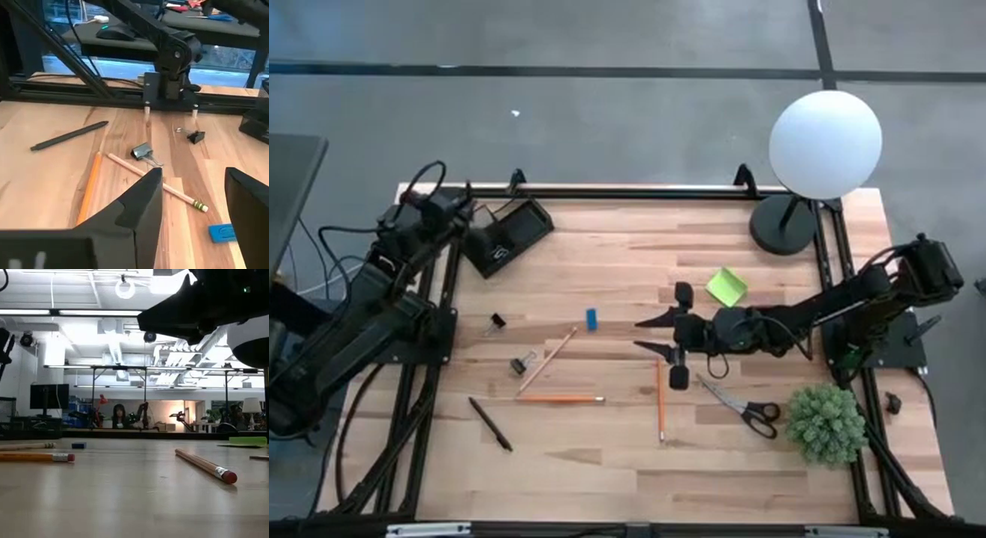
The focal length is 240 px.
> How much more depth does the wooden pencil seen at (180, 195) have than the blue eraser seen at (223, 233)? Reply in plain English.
Approximately 5.4 cm.
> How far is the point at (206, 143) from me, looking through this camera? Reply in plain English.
That's 44.0 cm.
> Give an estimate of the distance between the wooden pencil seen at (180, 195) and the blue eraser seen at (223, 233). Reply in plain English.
That's roughly 7.5 cm.
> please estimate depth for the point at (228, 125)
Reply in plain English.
It's roughly 49.3 cm from the lens.
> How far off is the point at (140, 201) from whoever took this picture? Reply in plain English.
The depth is 7.3 cm.
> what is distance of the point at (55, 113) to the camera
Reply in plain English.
The camera is 51.5 cm from the point at (55, 113).
